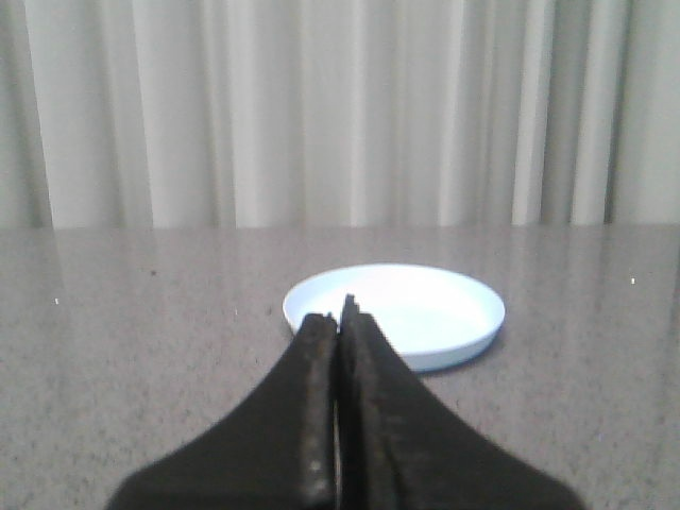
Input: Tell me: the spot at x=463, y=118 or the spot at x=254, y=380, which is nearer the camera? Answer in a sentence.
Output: The nearer to the camera, of the spot at x=463, y=118 and the spot at x=254, y=380, is the spot at x=254, y=380.
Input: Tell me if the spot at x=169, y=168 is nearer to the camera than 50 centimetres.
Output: no
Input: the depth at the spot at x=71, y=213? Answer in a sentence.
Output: Seen from the camera, the spot at x=71, y=213 lies at a depth of 78.6 centimetres.
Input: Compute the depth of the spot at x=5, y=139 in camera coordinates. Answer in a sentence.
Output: The spot at x=5, y=139 sits 76.0 centimetres from the camera.
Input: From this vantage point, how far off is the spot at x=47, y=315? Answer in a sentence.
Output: The spot at x=47, y=315 is at a depth of 48.1 centimetres.
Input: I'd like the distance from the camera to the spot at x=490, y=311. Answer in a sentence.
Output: From the viewpoint of this photo, the spot at x=490, y=311 is 43.4 centimetres away.
